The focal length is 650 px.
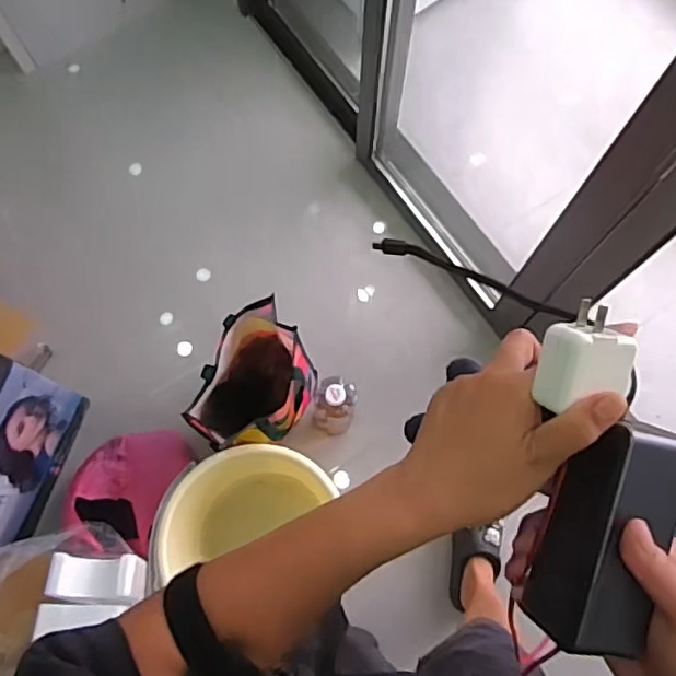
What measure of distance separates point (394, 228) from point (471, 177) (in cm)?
29.5

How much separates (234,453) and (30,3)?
1.332 metres

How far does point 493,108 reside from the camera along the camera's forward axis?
187.8 centimetres

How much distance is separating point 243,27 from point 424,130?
2.097 ft

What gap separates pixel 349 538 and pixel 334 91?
169.7 cm

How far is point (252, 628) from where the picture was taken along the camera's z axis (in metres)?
0.363

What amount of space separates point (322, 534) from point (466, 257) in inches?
53.93

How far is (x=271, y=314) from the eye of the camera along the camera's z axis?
1.316 metres

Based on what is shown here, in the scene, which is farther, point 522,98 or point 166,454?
point 522,98

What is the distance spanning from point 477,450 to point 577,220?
780mm

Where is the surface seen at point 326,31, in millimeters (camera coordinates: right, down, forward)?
(-34, -898, 1897)

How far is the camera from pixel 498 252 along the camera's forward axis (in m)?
1.687

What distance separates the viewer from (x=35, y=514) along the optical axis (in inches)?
58.69

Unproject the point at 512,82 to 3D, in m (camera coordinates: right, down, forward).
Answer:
(0.514, -0.753, 1.911)

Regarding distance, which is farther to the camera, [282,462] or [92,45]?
[92,45]

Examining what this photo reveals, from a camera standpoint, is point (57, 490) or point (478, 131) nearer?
point (57, 490)

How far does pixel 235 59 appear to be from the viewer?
6.356 feet

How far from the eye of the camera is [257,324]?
141.5cm

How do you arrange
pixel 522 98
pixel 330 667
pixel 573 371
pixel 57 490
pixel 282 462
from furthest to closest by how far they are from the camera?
1. pixel 522 98
2. pixel 57 490
3. pixel 282 462
4. pixel 330 667
5. pixel 573 371

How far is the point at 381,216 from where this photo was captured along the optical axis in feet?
5.548

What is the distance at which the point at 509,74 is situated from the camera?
1922 mm

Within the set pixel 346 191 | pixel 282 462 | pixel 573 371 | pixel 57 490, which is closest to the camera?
pixel 573 371

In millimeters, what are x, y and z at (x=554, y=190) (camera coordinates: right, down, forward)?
(606, -413, 1819)
